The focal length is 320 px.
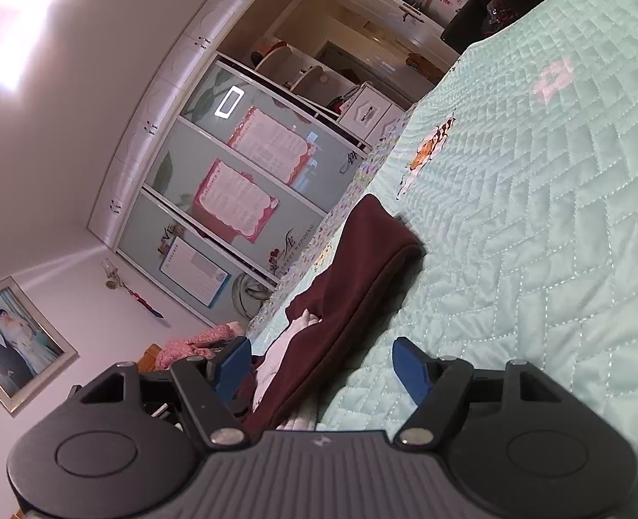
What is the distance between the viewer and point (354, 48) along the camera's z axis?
3.693m

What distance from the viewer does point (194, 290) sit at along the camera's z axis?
2755mm

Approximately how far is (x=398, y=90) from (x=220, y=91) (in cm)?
258.0

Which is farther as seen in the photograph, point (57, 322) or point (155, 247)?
point (155, 247)

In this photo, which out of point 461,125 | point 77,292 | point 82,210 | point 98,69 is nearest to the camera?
point 461,125

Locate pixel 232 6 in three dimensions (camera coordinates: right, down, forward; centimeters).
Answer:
(-71.2, -204.7, 194.4)

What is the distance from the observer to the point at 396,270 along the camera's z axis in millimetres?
219

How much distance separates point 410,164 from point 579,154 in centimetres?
35.1

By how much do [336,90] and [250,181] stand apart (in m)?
1.085

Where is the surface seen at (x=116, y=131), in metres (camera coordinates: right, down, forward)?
(-1.784, -1.138, 2.270)

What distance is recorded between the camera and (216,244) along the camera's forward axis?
2.602 metres

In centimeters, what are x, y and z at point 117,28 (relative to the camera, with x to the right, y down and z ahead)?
(-140.8, -161.4, 146.5)

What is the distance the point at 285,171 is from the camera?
2.390 meters

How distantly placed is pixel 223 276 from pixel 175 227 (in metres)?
0.604

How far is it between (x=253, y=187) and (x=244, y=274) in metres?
0.730

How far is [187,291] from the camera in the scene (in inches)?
108.99

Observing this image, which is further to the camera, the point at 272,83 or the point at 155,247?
the point at 155,247

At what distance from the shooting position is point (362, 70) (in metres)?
3.679

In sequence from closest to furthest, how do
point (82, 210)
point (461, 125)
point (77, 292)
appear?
point (461, 125) → point (77, 292) → point (82, 210)

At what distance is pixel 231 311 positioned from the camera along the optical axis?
2.777m

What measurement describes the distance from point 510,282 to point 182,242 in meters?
2.819

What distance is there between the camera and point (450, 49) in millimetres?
1933
